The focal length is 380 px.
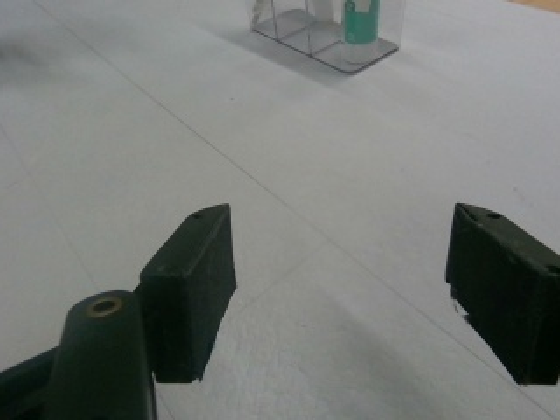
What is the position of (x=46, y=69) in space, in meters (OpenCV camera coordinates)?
(-0.195, -0.118, 0.331)

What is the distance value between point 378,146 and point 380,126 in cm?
1.8

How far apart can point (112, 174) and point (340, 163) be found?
13.1cm

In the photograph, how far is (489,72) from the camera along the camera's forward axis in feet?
0.821

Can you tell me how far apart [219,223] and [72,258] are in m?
0.129

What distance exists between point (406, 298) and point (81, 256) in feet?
0.494

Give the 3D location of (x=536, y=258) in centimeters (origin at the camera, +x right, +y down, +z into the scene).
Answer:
(4.9, 0.9, 6.9)

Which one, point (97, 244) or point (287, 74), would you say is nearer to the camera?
point (97, 244)

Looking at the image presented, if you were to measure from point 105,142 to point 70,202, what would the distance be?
0.051 m

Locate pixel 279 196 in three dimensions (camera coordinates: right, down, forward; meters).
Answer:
(0.000, -0.007, 0.197)

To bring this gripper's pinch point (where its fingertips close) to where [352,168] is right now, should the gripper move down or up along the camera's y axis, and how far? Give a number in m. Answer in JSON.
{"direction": "up", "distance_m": 0.031}

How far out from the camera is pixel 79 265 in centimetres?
18.4

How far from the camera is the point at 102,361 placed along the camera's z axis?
0.184 ft

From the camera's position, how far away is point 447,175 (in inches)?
7.56

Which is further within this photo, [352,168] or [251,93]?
[251,93]

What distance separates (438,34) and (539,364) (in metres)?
0.293

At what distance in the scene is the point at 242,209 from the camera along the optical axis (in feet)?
0.637

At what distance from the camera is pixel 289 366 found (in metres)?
0.139

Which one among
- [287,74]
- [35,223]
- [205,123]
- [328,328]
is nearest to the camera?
[328,328]

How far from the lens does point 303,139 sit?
226mm

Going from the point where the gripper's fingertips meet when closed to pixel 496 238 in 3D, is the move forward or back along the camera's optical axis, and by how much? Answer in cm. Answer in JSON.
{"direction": "back", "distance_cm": 3.5}

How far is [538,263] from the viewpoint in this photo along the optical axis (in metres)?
0.067

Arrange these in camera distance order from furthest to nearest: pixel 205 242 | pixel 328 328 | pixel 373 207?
pixel 373 207, pixel 328 328, pixel 205 242

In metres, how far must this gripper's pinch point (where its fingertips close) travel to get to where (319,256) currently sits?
0.059

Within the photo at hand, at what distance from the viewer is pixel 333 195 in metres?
0.192

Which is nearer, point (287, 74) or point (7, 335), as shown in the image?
point (7, 335)

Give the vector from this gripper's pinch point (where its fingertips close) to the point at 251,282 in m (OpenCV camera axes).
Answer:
(-0.029, 0.023, 0.053)
